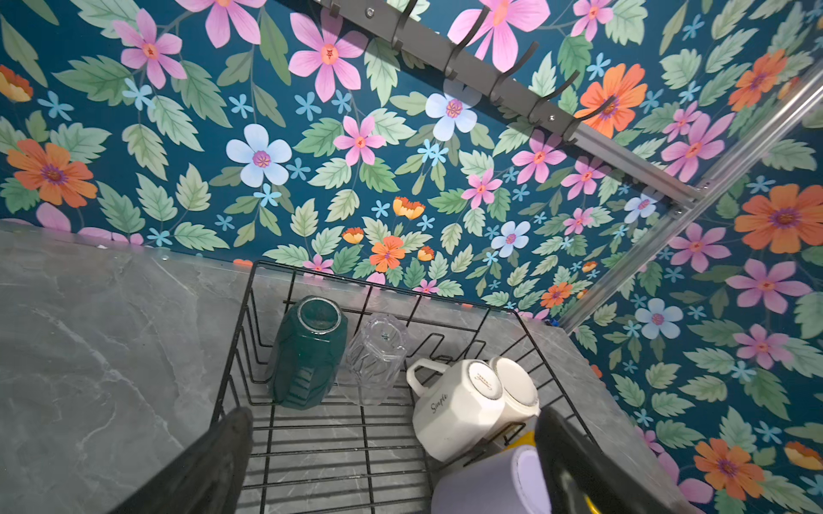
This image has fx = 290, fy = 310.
Of the plain white mug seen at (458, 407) and the lilac tumbler, the object farther from the gripper's fingertips is the plain white mug.
Since the wallpaper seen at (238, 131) won't move, the plain white mug must go to the left in the image to meet it.
the depth move for the lilac tumbler to reach the wallpaper, relative to the camera, is farther
The answer for where the wallpaper is vertically in the image relative to the lilac tumbler is up.
